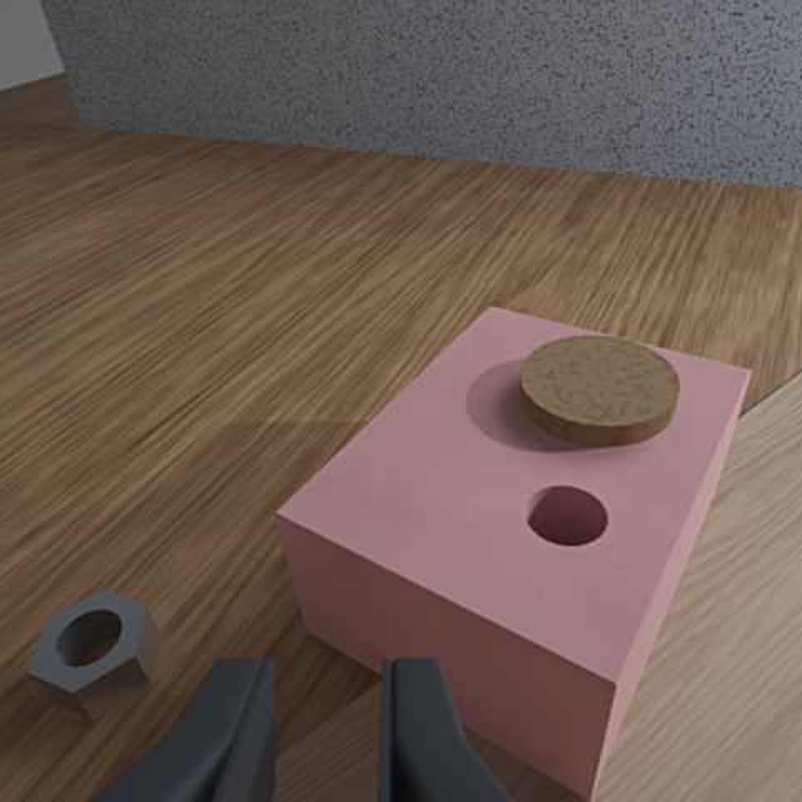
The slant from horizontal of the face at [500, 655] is 90 degrees.
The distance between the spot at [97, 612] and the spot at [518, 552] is 142 millimeters.
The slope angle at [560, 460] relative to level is 0 degrees.
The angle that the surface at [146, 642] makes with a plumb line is 1 degree.
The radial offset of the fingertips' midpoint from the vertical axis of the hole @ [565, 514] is 87 millimeters.
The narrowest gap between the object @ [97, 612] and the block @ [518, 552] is 51 millimeters.
